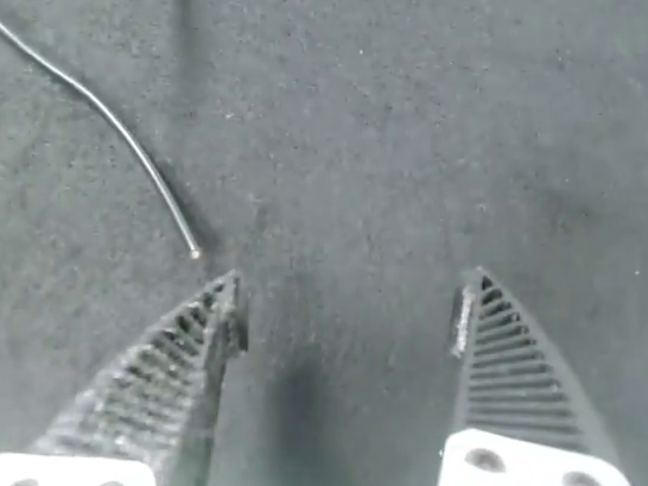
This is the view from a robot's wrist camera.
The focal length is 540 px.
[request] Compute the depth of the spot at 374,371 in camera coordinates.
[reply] I'd say 6 inches.
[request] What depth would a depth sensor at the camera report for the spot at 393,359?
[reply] That's 6 inches.
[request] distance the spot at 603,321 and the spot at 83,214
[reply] They're about 6 inches apart.
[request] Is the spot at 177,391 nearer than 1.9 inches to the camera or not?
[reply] no
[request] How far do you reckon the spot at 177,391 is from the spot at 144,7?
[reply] Around 5 inches.
